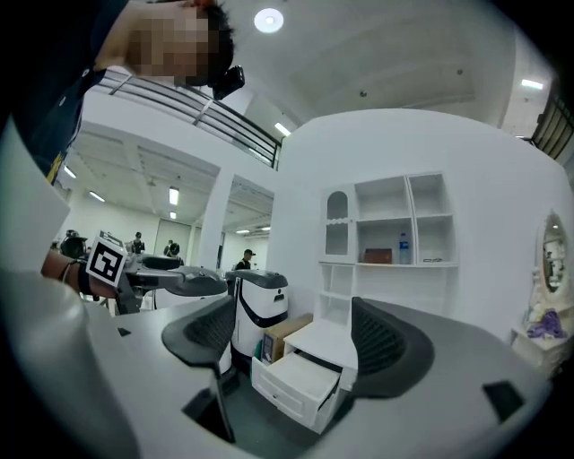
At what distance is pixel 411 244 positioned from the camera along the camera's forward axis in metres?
0.752

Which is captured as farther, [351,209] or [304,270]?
[304,270]

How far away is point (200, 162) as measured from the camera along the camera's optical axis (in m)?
1.655

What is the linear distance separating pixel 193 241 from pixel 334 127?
767.9 centimetres

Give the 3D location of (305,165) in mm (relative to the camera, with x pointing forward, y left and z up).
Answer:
(2013, -259, 1001)

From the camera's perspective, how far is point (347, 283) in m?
1.133

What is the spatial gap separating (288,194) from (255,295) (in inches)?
61.14

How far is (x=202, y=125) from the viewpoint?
175.6cm

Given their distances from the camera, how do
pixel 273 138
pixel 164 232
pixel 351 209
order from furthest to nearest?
pixel 164 232
pixel 273 138
pixel 351 209

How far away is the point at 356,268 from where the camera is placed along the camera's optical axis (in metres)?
0.909

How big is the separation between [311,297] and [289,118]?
4.667 metres

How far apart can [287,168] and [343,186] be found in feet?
5.017

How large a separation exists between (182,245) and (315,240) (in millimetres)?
7255

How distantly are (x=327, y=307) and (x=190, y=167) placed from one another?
3.109m

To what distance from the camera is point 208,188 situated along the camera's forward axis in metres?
2.891

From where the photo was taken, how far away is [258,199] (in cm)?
311.8

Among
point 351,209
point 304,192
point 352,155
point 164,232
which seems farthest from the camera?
point 164,232

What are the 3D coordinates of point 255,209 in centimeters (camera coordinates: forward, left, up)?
(359.6, 91.6, 53.0)

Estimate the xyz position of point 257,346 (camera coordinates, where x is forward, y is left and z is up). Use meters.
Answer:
(0.957, 0.273, -1.037)

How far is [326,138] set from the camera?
181.2 centimetres

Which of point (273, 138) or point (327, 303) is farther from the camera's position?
point (273, 138)

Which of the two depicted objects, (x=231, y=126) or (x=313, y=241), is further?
(x=231, y=126)

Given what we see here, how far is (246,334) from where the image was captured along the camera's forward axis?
1.129 m
